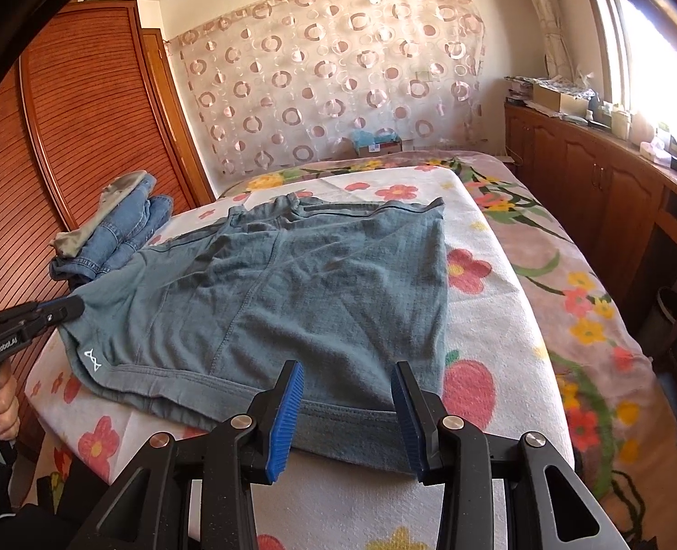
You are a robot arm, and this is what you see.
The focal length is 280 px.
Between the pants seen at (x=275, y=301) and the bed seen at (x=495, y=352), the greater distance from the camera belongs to the pants.
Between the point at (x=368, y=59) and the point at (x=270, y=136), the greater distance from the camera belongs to the point at (x=270, y=136).
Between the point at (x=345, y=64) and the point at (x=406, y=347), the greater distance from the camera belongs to the point at (x=345, y=64).
